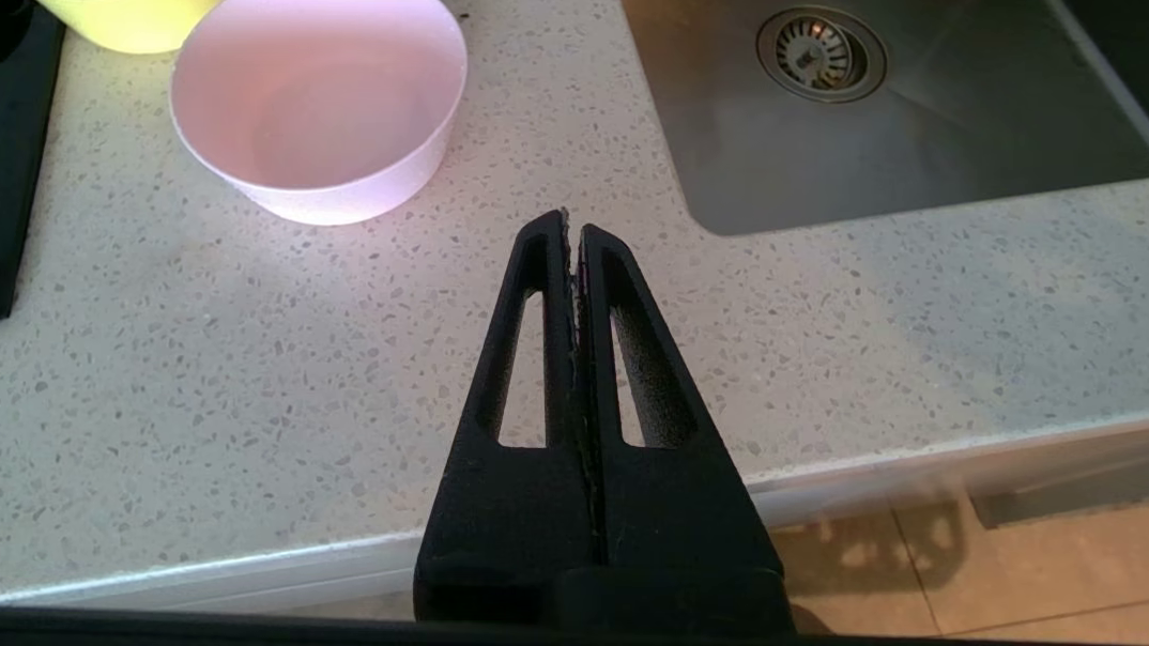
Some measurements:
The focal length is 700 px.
- Suppose a fan blew on the drain strainer from the side that faces away from the centre of the picture. Which way would it get pushed, left or right?
= left
- Suppose a robot drags the drain strainer a little to the left. Relative to the image, is that toward the centre or away from the centre?
= toward the centre
